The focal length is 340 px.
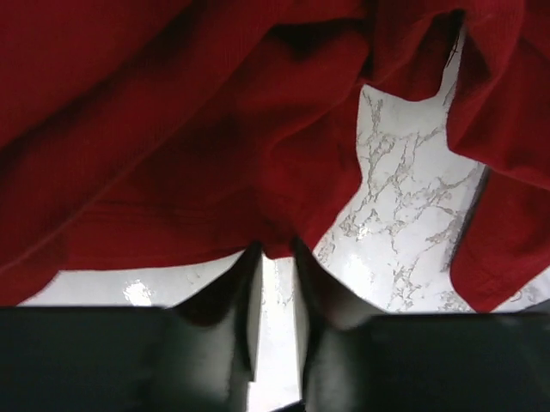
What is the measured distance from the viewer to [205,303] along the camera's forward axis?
0.082 m

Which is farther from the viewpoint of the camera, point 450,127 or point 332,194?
point 332,194

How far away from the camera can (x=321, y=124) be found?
4.81 inches

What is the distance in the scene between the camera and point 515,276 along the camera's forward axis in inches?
7.00

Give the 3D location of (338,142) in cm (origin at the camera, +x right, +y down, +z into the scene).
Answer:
(2.3, -2.5, 13.0)

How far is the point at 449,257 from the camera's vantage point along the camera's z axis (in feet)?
0.671

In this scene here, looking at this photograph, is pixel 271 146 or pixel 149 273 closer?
pixel 271 146

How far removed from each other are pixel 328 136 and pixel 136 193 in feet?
0.236

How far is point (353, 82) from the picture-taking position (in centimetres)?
11.0

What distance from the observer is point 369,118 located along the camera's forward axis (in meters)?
0.138

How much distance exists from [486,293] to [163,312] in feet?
0.665

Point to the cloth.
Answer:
(172, 129)

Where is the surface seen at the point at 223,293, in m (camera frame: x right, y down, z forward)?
(-0.015, 0.023, 0.089)

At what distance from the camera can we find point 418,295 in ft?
0.700

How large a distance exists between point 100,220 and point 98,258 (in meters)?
0.016

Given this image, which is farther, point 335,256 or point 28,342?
point 335,256

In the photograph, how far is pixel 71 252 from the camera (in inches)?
4.44

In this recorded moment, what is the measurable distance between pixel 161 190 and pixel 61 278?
0.179 ft
